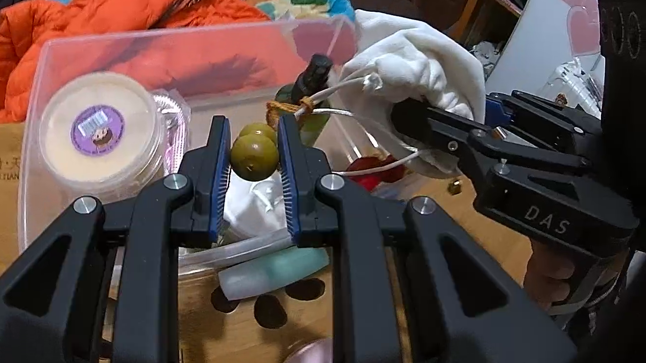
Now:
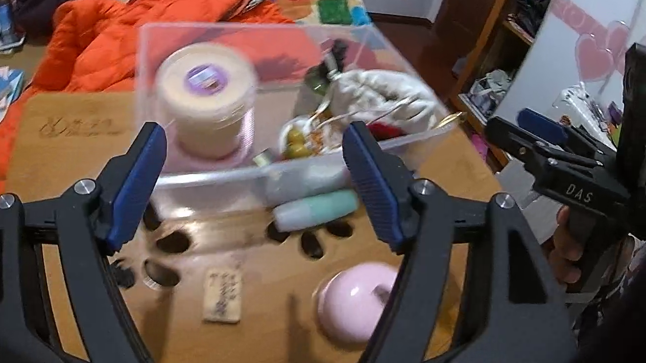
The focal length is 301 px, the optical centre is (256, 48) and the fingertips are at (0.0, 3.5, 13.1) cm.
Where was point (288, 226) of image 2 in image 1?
[238, 293]
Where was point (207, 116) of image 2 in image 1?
[92, 188]
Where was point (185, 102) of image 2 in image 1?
[67, 167]
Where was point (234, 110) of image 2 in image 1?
[131, 178]
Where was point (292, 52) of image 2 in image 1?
[247, 51]
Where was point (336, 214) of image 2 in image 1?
[299, 275]
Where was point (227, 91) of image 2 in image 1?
[122, 148]
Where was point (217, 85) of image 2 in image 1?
[109, 139]
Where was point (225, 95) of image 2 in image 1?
[118, 154]
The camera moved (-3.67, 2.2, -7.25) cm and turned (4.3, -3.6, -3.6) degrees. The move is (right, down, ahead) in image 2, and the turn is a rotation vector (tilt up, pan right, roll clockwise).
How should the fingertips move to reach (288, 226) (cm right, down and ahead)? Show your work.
In image 1: (238, 293)
Lens distortion: too large to triangulate
Depth by eye: about 19.6 cm
Right of the camera: about 2.4 cm
Down from the camera: about 13.3 cm
Offset = (right, down, depth) - fingertips = (2.4, 13.3, 19.6) - (0.0, 3.5, 13.1) = (2.4, 9.8, 6.5) cm
Is that point where the fingertips would close? no
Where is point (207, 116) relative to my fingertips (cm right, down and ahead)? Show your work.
In image 1: (92, 188)
Lens distortion: too large to triangulate
Depth by eye: about 17.9 cm
Right of the camera = (x - centre x) * depth / focal length = (207 - 256) * 17.9 / 301 = -2.9 cm
Down from the camera = (y - centre y) * depth / focal length = (116 - 48) * 17.9 / 301 = 4.0 cm
Offset = (right, down, depth) - fingertips = (-2.9, 4.0, 17.9) - (0.0, 3.5, 13.1) = (-2.9, 0.5, 4.8) cm
Is that point where the fingertips would close? no
